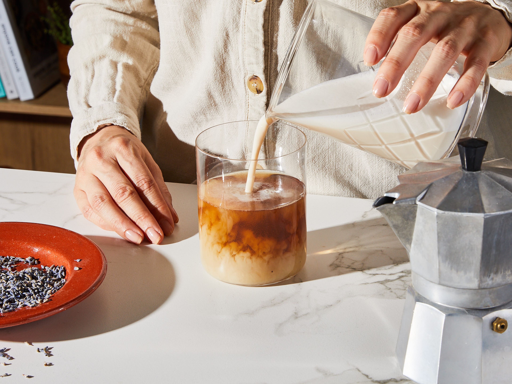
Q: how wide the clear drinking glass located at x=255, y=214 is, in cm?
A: 7.1 cm
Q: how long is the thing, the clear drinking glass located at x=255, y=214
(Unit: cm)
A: 11.0 cm
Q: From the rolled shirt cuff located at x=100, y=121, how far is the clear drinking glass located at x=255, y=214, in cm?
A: 23.4 cm
